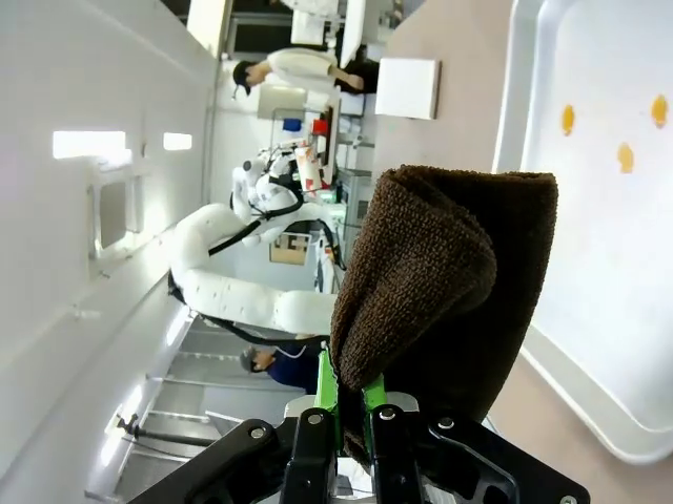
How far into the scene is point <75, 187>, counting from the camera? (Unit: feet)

7.1

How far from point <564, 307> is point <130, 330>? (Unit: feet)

11.9

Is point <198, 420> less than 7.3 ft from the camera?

no

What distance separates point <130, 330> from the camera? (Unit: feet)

10.4

